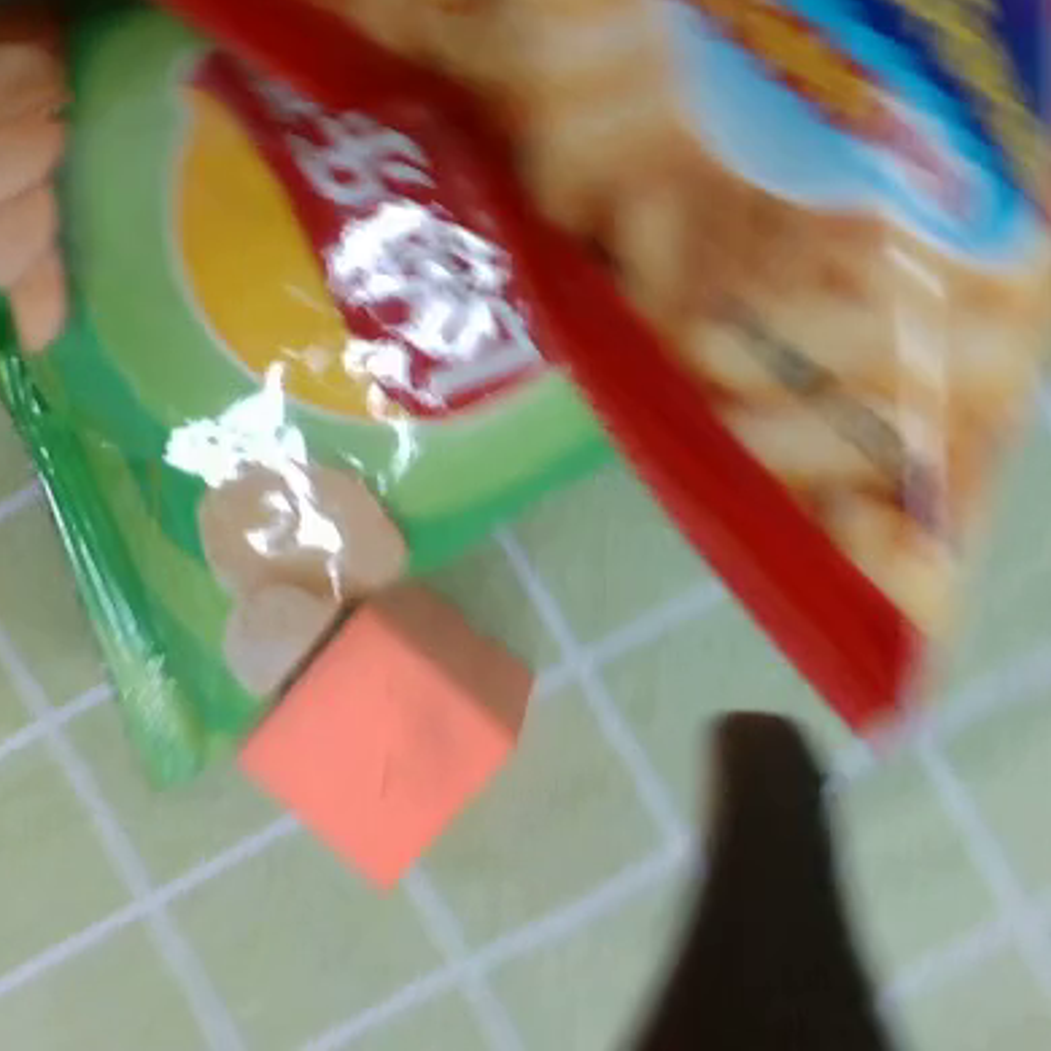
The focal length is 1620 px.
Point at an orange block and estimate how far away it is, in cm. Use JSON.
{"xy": [402, 715], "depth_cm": 27.0}
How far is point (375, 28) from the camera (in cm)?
19.7
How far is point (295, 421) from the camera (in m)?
0.24
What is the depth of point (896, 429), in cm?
17.3
